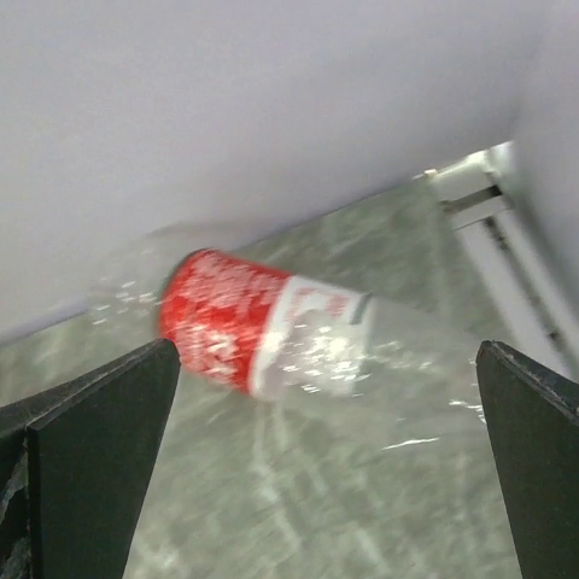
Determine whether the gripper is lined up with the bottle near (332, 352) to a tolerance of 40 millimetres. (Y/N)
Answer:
N
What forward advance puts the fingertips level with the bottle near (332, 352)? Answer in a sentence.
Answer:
In the gripper's forward direction, the gap from the tips to the bottle near (332, 352) measures 0.047 metres.
